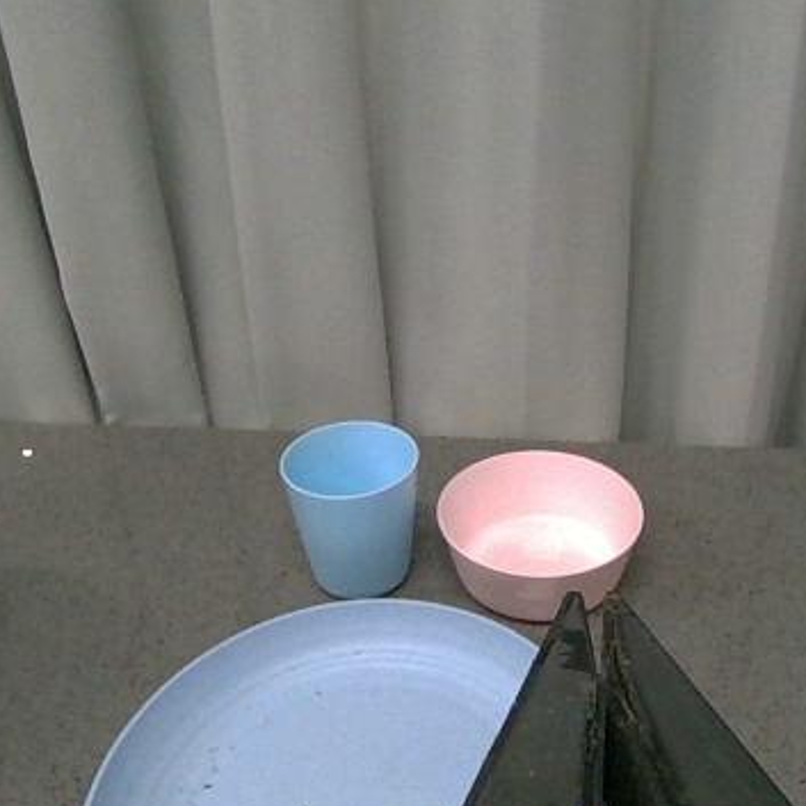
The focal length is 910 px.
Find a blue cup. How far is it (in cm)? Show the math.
Position in the image: (348, 473)
Opposite edges: (293, 509), (414, 509)
Size in pixels = 414 - 293 = 121 px
Physical size ≈ 6.6 cm
Depth = focal length * physical size / size in pixels = 910 * 6.6 / 121 = 49.6 cm
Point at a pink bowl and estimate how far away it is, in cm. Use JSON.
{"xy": [535, 524], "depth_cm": 58.6}
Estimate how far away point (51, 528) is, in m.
0.59
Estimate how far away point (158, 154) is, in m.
0.61
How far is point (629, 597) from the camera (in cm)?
53.4
